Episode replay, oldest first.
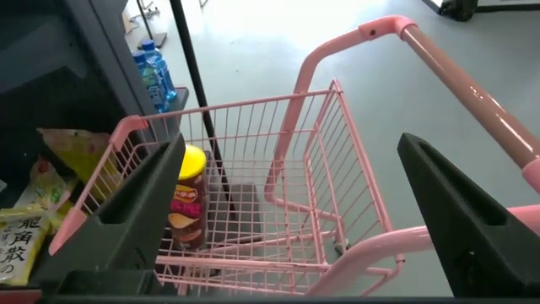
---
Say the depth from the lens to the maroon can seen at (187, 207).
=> Roughly 370 millimetres.
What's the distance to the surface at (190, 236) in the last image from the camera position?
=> Roughly 410 millimetres.
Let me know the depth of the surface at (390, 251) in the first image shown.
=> It's roughly 224 millimetres from the lens.
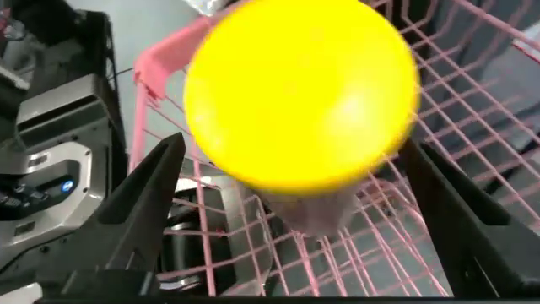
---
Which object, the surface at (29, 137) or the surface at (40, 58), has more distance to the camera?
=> The surface at (40, 58) is further.
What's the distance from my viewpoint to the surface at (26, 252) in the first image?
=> Approximately 514 millimetres.
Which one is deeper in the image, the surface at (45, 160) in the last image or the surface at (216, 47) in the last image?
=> That's the surface at (45, 160) in the last image.
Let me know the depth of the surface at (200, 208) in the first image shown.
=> It's about 375 millimetres away.
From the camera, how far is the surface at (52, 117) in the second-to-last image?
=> Roughly 525 millimetres.
